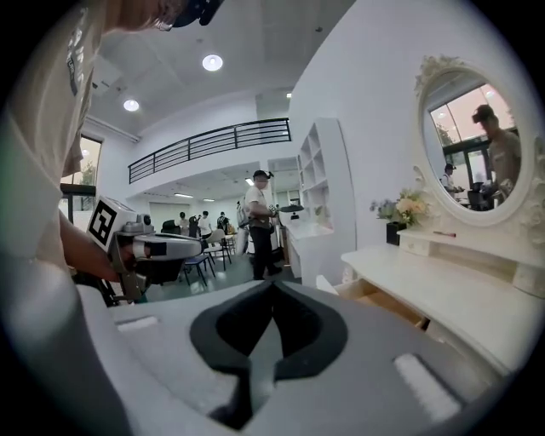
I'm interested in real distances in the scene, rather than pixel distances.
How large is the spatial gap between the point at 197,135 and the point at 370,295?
5.204 m

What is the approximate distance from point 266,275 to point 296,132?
10.893 ft

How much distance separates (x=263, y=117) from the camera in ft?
11.769

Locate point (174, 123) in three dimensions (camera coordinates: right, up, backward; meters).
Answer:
(-3.678, 3.631, -3.421)

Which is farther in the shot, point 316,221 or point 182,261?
point 316,221

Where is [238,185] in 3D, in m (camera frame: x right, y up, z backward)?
(-1.318, 1.363, -4.886)

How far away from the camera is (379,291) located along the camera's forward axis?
1.482 feet

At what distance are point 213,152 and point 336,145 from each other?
3673 mm

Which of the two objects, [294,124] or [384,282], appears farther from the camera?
[294,124]

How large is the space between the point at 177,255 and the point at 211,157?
165.81 inches

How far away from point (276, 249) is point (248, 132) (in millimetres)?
3469

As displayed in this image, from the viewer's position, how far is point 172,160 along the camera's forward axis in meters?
3.567

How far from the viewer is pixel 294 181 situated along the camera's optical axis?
15.860 feet

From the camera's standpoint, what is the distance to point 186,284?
6.544ft

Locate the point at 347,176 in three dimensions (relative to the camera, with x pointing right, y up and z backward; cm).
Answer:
(75.5, 43.0, -113.8)

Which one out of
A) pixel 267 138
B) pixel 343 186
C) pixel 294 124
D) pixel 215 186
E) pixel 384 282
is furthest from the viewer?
pixel 215 186

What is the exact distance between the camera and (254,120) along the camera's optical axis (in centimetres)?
341.4

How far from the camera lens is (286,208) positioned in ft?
9.085

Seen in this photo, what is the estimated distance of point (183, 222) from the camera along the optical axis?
3205mm

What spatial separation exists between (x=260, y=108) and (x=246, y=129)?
113.4cm

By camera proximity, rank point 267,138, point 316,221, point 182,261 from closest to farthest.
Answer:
point 182,261 → point 316,221 → point 267,138

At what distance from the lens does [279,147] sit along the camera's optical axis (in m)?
3.328
